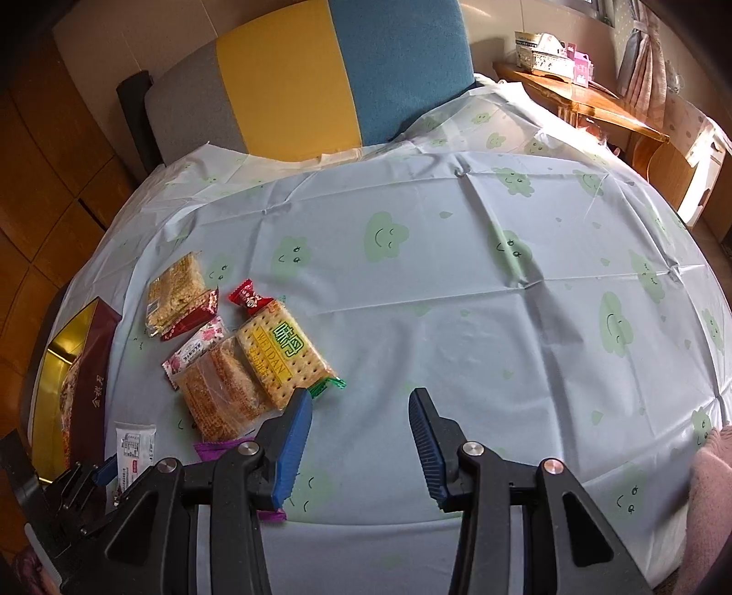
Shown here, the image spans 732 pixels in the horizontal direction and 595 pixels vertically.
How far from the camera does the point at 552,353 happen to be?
176mm

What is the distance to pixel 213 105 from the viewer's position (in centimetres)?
61.8

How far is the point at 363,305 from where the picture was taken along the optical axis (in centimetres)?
23.4

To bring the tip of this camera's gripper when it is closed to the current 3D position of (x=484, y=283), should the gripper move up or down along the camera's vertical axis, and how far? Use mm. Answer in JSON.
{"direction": "up", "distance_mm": 67}

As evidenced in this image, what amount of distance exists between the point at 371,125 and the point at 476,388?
812 mm

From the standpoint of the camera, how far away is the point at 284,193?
0.34 m

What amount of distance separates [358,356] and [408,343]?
1.52 inches

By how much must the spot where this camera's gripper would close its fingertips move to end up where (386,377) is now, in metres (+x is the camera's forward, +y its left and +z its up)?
(0.069, -0.018, -0.005)

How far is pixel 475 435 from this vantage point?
16.3 cm

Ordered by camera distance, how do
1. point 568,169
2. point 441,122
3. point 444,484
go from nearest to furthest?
point 444,484, point 568,169, point 441,122

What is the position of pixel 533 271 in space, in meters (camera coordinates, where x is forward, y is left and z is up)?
(0.213, -0.154, 0.043)

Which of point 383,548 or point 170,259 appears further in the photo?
point 170,259

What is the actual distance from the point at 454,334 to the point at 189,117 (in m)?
1.05

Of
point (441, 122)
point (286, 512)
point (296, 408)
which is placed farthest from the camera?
point (441, 122)

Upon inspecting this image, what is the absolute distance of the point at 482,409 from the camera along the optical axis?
17.1cm

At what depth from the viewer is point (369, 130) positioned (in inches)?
27.84

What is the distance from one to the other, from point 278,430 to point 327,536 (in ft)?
0.40

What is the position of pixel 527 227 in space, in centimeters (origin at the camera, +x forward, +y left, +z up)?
(23.8, -17.0, 9.3)

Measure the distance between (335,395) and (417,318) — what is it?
86 mm

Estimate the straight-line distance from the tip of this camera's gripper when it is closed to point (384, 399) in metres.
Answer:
0.07

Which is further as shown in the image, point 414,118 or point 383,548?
point 414,118

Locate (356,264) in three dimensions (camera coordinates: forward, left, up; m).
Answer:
(0.257, 0.003, 0.051)

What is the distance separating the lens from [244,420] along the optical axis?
18.7 centimetres

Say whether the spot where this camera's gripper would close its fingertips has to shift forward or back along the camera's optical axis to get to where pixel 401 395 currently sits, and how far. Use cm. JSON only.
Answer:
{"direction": "forward", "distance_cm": 6.0}

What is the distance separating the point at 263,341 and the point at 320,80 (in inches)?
31.33

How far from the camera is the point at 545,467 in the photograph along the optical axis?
61 mm

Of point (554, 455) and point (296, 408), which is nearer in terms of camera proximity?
point (296, 408)
